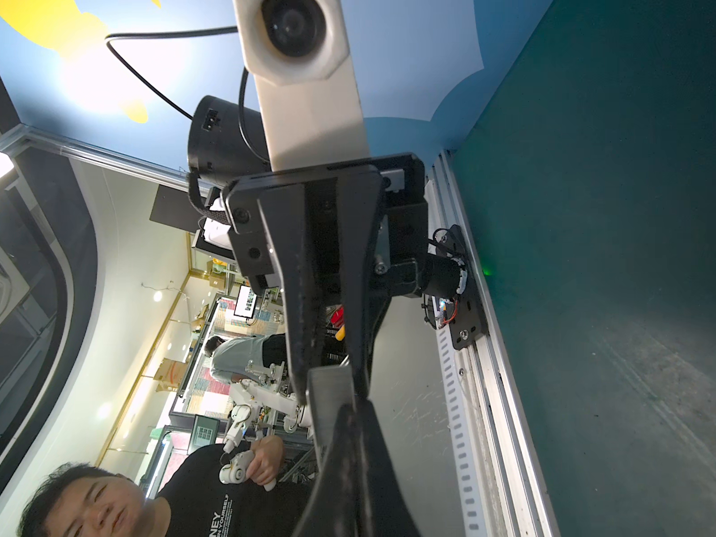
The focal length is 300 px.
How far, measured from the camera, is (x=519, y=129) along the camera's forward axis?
45.2 centimetres

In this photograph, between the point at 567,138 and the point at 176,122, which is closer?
the point at 567,138

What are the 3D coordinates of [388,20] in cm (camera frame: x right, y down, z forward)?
(5.2, -40.6, 49.9)

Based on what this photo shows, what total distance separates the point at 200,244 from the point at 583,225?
44.4cm

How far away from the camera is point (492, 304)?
1.414ft

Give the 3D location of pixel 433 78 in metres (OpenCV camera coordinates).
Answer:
(0.147, -0.350, 0.570)

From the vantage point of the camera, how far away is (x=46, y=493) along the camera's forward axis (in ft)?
2.163

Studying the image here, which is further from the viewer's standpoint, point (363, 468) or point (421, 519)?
point (421, 519)

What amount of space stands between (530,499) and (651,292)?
0.716 feet

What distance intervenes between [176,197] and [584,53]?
3.257 ft

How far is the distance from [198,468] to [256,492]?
0.582 ft

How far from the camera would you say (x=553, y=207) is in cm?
36.4

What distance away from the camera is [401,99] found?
602 mm

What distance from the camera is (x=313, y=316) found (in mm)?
117

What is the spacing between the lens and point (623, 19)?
12.71 inches

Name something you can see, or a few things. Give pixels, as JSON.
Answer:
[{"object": "strip", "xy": [330, 390]}]

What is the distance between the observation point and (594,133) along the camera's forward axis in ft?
1.088

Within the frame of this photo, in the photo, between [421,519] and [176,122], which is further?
[176,122]
